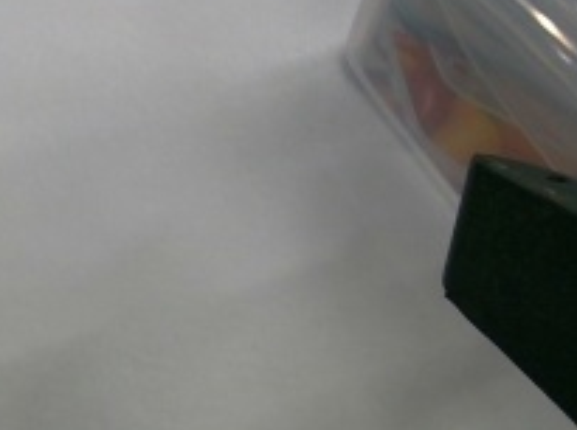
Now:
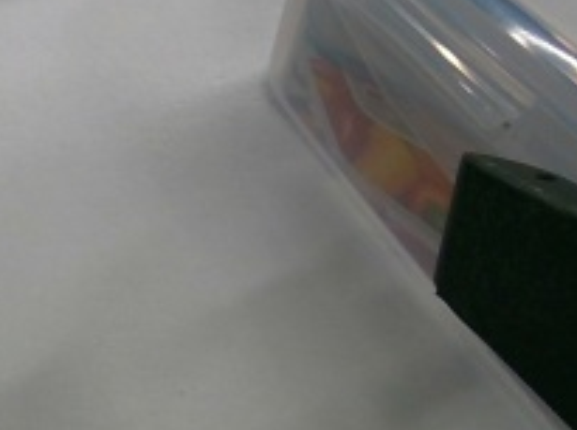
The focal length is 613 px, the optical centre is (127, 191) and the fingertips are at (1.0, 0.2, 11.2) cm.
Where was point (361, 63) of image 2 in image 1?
[450, 35]
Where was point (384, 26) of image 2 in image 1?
out of view
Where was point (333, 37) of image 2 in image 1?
[421, 10]
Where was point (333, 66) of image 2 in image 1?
[418, 39]
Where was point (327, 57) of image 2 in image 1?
[413, 30]
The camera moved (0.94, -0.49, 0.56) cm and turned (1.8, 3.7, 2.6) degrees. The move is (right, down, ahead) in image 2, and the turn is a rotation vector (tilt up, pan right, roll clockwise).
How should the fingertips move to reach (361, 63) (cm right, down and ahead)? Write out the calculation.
In image 1: (450, 35)
Lens distortion: small
Corrected for the turn = (450, 35) rotated by (-1.8, -3.7, -2.6) degrees = (392, 47)
Disparity in x = 392 - 361 = 31 px
Pixels from centre = 392 - 127 = 265 px
Depth = (focal length × move right - pixels from centre × move ahead) / disparity = (613 × 0.94 - 265 × 0.56) / 31 = (576.22 - 148.4) / 31 = 427.82 / 31 = 13.8 cm
Right of the camera = (x - centre x) × depth / focal length = (361 - 127) × 13.8 / 613 = 5.3 cm
Down from the camera = (y - centre y) × depth / focal length = (63 - 191) × 13.8 / 613 = -2.9 cm
Offset = (right, down, depth) - fingertips = (5.3, -2.9, 13.8) - (1.0, 0.2, 11.2) = (4.3, -3.1, 2.6) cm
Between the fingers? no
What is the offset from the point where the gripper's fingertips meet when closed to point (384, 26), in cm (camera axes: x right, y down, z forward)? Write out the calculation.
In image 1: out of view, so can't triangulate
Depth ≈ 11.9 cm
Right of the camera = (x - centre x) × depth / focal length = (384 - 127) × 11.9 / 613 = 5.0 cm
Down from the camera = (y - centre y) × depth / focal length = (26 - 191) × 11.9 / 613 = -3.2 cm
Offset = (right, down, depth) - fingertips = (5.0, -3.2, 11.9) - (1.0, 0.2, 11.2) = (4.0, -3.4, 0.7) cm
Between the fingers? no
